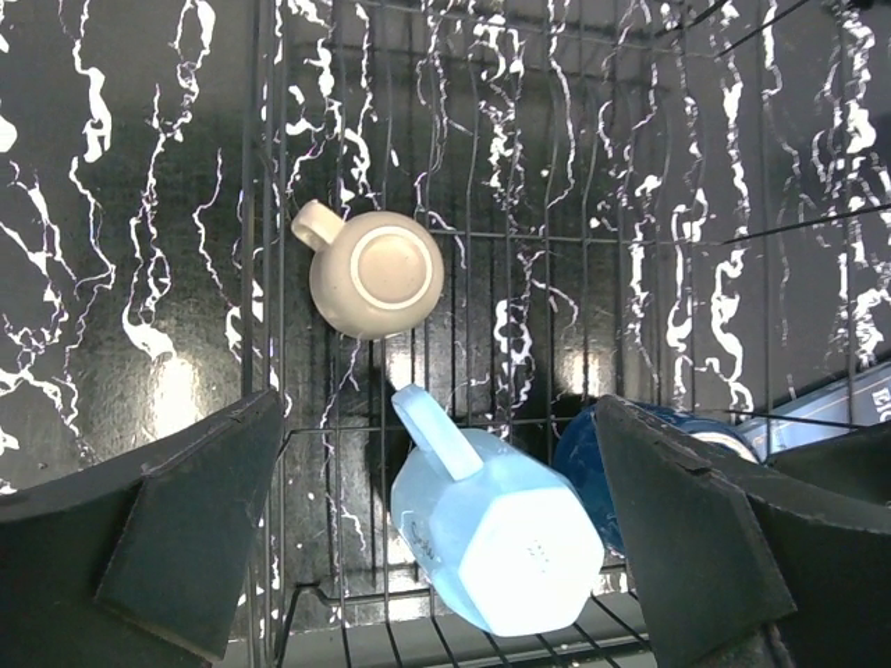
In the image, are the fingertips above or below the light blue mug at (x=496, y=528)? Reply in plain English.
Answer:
The fingertips appear above the light blue mug at (x=496, y=528) in the image.
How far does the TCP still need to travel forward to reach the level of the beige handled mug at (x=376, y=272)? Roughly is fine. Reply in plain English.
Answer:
Projected onto the approach axis, the distance from the fingertips to the beige handled mug at (x=376, y=272) comes to 11 cm.
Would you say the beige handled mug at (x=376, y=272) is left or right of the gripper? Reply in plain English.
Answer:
To line up with the beige handled mug at (x=376, y=272), the gripper must shift left.
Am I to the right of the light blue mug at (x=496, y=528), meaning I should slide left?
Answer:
no
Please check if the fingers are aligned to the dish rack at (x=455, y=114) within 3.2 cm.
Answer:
no
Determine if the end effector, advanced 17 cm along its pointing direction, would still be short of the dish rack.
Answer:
yes
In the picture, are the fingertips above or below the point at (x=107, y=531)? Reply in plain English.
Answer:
The fingertips appear above the point at (x=107, y=531) in the picture.
